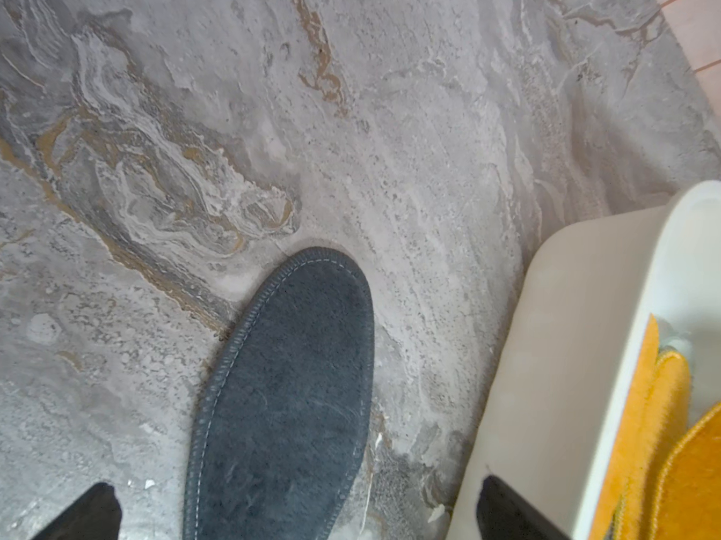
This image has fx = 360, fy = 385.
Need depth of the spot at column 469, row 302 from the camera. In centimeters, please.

About 22.0 centimeters.

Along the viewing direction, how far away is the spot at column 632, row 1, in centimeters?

About 29.3 centimeters.

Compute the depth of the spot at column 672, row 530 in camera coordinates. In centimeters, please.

About 26.3 centimeters.

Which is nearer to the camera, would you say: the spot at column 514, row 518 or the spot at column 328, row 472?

The spot at column 514, row 518.

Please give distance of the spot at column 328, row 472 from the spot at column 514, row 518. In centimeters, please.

About 10.2 centimeters.

